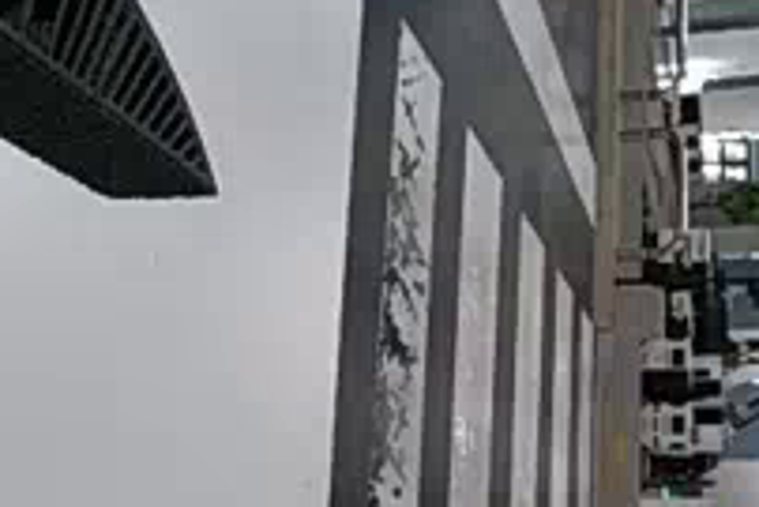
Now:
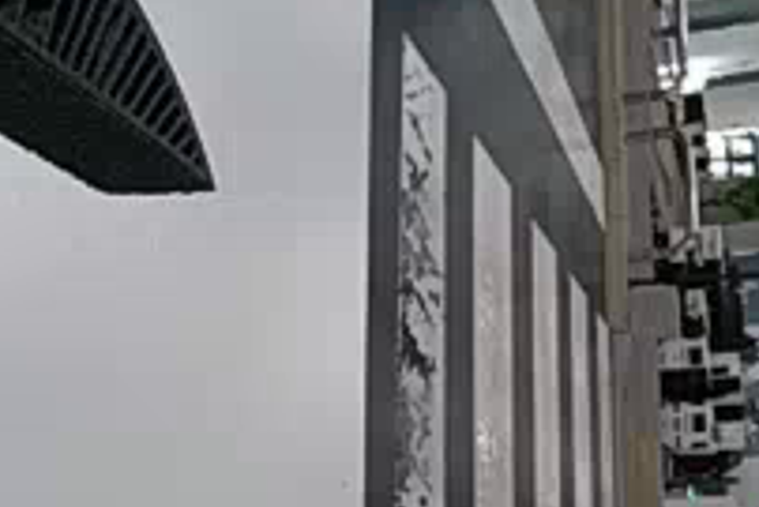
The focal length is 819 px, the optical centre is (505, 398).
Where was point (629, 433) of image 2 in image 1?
[607, 432]
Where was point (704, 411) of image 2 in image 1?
[684, 412]
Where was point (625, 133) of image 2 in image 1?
[620, 131]
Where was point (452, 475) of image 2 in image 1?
[428, 465]
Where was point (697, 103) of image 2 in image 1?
[693, 104]
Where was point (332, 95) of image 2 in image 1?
[317, 87]
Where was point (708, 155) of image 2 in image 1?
[701, 158]
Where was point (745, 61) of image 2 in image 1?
[744, 66]
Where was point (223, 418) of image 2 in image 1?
[183, 418]
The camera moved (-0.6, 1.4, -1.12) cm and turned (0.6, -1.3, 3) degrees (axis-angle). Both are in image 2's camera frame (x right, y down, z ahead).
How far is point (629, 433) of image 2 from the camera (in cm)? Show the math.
Match in image 1: (607, 432)
Lens distortion: small
Corrected for the turn = (607, 432) rotated by (-0.6, 1.3, -3) degrees = (628, 435)
Shift in y = 435 - 433 = 2 px, too small to triangulate
Estimated depth ≈ 705.3 cm
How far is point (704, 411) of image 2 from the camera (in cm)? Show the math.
Match in image 1: (684, 412)
Lens distortion: small
Corrected for the turn = (684, 412) rotated by (-0.6, 1.3, -3) degrees = (704, 411)
Shift in x = 704 - 704 = 0 px, too small to triangulate
Estimated depth ≈ 909.0 cm
